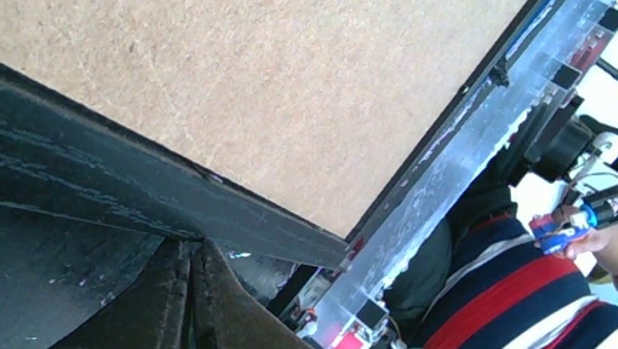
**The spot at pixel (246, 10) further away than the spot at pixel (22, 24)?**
yep

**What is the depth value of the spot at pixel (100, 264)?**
The distance between the lens and the spot at pixel (100, 264) is 143 mm.

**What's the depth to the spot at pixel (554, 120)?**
Looking through the camera, the spot at pixel (554, 120) is about 1153 mm away.

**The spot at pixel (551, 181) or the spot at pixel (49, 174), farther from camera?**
Of the spot at pixel (551, 181) and the spot at pixel (49, 174), the one sitting further away is the spot at pixel (551, 181).

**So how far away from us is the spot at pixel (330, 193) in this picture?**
The estimated depth of the spot at pixel (330, 193) from the camera is 249 mm.

